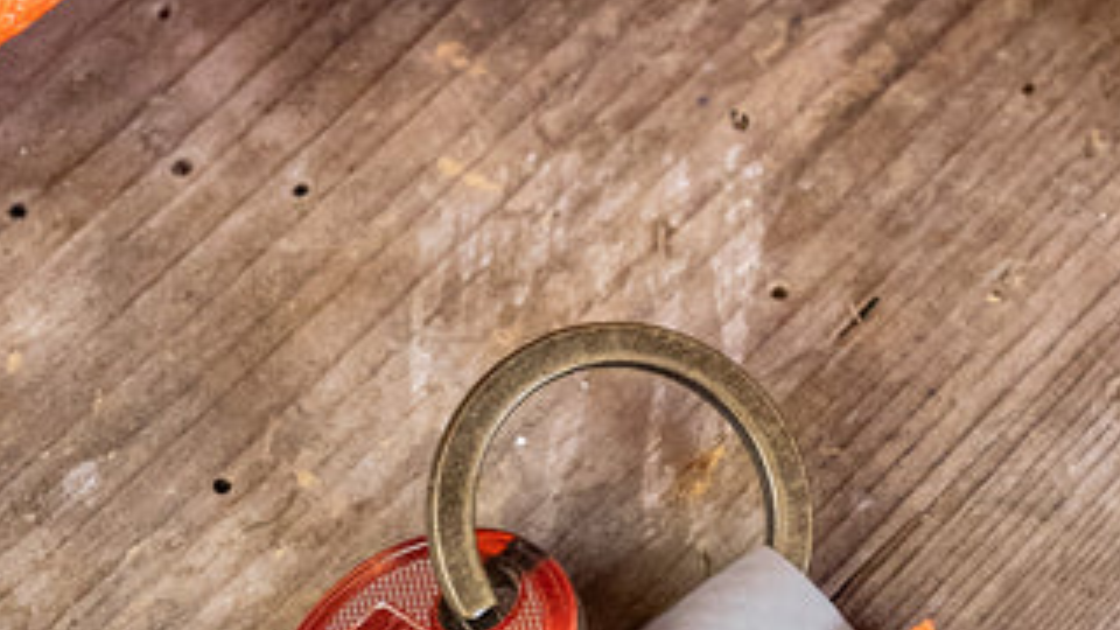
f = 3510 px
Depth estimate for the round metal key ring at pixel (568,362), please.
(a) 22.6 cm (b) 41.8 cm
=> (a)
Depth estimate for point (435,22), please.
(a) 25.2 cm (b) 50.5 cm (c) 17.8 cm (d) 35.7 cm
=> (a)
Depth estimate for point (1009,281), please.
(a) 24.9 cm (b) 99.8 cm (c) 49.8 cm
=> (a)
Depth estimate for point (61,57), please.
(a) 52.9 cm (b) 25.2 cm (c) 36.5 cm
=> (b)
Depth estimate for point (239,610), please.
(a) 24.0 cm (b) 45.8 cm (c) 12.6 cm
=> (a)
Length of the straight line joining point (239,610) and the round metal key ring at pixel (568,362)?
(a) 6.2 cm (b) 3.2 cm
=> (b)
